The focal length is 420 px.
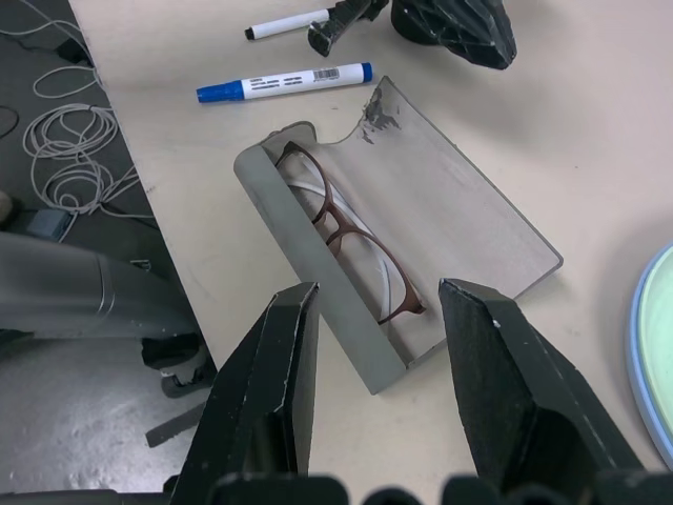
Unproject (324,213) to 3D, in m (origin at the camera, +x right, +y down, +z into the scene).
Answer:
(-0.004, -0.023, 0.237)

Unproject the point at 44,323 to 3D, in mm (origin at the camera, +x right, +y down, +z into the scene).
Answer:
(-280, 68, 397)

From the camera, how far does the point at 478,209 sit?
236mm

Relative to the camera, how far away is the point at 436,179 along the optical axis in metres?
0.247

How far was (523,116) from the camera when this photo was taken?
290 millimetres

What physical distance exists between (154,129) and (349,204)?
141mm

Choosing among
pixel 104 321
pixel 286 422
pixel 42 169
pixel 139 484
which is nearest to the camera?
pixel 286 422

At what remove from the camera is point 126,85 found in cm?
28.8

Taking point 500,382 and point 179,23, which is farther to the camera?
point 179,23

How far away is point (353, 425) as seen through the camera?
19.8cm

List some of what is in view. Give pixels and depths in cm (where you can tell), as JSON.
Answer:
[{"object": "blue-capped marker", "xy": [283, 81], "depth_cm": 27.9}, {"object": "open case", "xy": [421, 231], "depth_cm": 23.7}, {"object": "glasses", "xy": [352, 243]}]

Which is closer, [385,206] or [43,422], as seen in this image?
[385,206]

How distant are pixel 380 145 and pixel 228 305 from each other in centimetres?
13.5

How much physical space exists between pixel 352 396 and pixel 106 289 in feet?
1.147

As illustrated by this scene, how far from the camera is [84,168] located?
1.002m

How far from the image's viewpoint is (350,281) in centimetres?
20.9

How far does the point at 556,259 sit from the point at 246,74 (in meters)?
0.239

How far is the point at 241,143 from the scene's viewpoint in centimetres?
27.4
